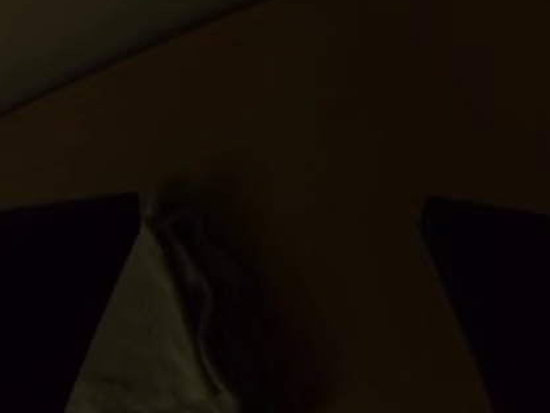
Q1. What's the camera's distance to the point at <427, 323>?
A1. about 30.6 cm

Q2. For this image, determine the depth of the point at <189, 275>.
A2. about 35.4 cm

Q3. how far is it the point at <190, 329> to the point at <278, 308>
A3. about 7.1 cm

